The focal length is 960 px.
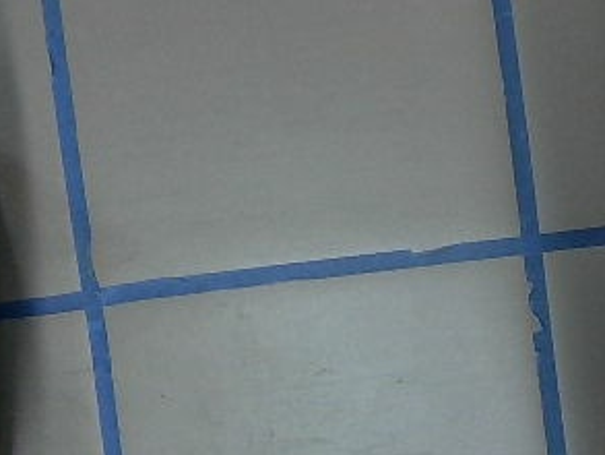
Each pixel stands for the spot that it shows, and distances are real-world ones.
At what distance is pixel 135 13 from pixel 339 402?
232 millimetres

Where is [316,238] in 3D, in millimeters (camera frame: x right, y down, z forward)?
(8, 6, 512)

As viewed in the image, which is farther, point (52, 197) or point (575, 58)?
point (52, 197)

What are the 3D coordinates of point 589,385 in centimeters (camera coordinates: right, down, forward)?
(14.9, 8.3, 48.9)

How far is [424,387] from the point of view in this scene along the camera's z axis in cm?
50.7

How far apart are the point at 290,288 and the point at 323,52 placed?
126 mm

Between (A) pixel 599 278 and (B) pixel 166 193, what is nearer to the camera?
(A) pixel 599 278

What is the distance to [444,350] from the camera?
50.3cm

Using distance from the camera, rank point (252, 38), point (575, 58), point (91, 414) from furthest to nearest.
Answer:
1. point (91, 414)
2. point (252, 38)
3. point (575, 58)

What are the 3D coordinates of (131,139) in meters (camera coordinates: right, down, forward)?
(-0.090, -0.047, 0.527)

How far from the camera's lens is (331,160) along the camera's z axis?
0.506 meters

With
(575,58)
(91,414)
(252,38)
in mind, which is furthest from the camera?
(91,414)

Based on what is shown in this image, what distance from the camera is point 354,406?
0.515m

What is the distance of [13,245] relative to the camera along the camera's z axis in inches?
21.47

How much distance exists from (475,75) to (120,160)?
0.637 ft

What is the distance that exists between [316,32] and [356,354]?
171 millimetres

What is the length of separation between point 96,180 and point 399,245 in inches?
6.54

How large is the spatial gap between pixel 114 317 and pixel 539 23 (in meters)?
0.274

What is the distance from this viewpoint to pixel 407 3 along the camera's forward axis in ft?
1.609

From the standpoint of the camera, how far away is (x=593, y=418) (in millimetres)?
490

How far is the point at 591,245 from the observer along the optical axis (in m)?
0.482

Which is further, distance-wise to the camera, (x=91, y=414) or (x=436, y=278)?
(x=91, y=414)

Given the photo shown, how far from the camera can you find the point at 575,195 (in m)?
0.482
